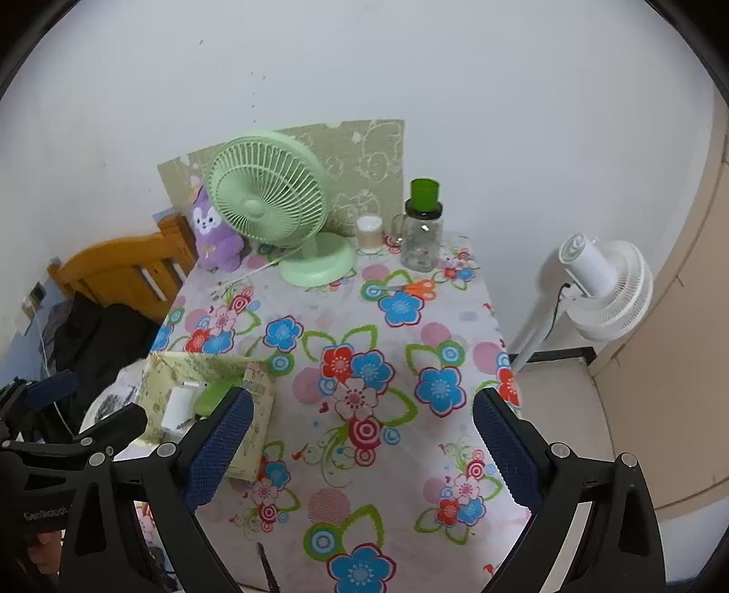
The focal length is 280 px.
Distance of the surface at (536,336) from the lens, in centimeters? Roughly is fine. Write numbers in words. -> Seventy-five centimetres
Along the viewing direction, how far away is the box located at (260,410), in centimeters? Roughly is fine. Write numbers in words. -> Thirty-six centimetres
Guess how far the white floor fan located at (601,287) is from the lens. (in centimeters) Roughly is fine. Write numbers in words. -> Fifty centimetres
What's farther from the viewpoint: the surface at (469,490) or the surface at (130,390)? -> The surface at (130,390)
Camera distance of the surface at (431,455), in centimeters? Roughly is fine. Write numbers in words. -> Thirty-four centimetres
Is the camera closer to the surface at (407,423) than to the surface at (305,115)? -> Yep
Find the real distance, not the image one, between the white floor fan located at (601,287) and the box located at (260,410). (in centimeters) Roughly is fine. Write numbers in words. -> Seventy-seven centimetres
